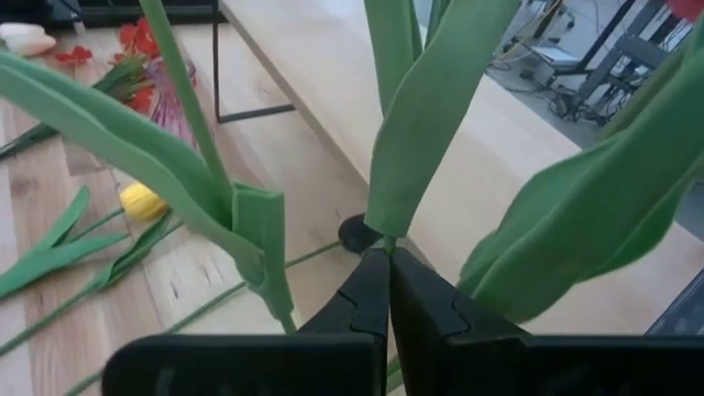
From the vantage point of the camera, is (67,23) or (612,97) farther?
(612,97)

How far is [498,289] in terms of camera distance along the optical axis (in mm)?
91

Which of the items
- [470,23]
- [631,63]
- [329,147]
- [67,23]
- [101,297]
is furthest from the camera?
[631,63]

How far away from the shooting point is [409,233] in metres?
0.192

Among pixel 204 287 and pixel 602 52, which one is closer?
pixel 204 287

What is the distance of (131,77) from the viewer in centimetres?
41.5

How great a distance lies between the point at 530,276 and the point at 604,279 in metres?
0.157

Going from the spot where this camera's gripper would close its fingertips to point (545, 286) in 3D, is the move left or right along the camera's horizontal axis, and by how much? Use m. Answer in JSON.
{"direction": "right", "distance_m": 0.037}

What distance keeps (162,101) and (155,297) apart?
17.0 cm

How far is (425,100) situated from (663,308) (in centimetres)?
20.6

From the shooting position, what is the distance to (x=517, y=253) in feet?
0.288

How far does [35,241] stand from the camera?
11.35 inches

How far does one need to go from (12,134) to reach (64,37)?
191 millimetres

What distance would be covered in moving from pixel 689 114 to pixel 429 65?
0.056 meters

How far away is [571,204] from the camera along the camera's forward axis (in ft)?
0.260

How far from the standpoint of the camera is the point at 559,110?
2603 mm

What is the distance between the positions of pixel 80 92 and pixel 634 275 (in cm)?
27.6

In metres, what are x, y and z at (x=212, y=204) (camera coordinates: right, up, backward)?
(-0.040, -0.001, -0.102)

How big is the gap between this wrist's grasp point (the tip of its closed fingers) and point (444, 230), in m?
0.099

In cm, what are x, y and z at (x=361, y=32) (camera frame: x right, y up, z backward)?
(0.8, 16.1, -34.2)

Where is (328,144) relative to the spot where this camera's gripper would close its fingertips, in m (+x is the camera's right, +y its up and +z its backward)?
(-0.027, 0.054, -0.124)

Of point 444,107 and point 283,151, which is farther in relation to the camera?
point 283,151

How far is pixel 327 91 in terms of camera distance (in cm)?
26.1

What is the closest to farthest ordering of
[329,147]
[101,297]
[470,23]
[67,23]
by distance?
[470,23] → [329,147] → [101,297] → [67,23]

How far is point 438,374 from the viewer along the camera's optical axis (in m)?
0.062

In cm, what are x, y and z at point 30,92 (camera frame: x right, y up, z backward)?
(-7.7, 2.5, -8.4)

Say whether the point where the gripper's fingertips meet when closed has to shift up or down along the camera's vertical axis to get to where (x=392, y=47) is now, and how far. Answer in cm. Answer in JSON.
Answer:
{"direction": "up", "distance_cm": 6.2}
